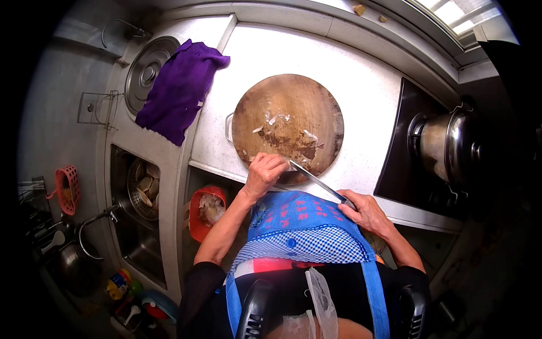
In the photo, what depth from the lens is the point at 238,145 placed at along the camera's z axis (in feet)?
1.613

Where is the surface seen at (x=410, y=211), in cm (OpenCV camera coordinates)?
(52.2, 17.7, 55.7)

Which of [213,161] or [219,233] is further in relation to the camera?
[213,161]

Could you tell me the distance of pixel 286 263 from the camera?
0.219m

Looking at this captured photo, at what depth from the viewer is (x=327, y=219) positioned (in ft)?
0.999

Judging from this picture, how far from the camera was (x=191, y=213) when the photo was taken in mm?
655

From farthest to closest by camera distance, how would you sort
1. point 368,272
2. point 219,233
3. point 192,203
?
1. point 192,203
2. point 219,233
3. point 368,272

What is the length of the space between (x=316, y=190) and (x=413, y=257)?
362 millimetres

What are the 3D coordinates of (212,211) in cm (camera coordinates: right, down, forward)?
(-32.4, 20.0, 73.1)

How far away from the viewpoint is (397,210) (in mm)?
549

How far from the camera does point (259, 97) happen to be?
467mm

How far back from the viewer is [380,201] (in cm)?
54.2

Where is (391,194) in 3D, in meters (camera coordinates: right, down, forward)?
(0.389, 0.095, 0.536)

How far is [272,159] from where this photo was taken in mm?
397

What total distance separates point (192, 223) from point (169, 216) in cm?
15.3

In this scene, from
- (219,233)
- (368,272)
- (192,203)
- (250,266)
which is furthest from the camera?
(192,203)

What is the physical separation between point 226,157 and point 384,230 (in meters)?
0.489

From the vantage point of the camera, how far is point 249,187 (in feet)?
1.324

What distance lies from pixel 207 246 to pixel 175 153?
33.1cm

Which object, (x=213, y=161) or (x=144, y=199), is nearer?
(x=213, y=161)

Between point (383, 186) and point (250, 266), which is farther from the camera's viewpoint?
point (383, 186)

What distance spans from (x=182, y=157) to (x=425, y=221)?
1022mm

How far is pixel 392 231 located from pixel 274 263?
26.5 cm
